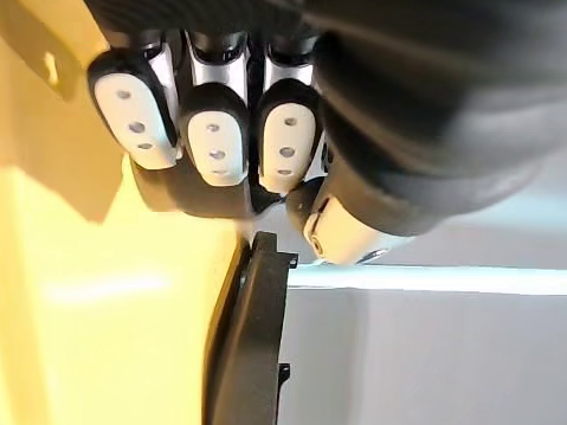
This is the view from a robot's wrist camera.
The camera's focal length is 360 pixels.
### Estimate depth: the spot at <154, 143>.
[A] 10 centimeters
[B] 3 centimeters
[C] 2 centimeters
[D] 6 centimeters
[A] 10 centimeters

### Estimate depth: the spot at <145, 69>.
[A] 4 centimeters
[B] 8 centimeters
[B] 8 centimeters

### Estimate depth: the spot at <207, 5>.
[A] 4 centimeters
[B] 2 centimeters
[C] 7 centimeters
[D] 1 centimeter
[C] 7 centimeters

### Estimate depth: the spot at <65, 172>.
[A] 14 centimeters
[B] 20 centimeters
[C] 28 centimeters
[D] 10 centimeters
[D] 10 centimeters

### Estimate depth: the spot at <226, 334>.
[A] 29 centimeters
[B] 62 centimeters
[A] 29 centimeters

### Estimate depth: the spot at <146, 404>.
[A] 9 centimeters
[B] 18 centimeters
[B] 18 centimeters

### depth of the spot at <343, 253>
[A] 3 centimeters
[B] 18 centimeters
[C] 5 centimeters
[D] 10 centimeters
[D] 10 centimeters

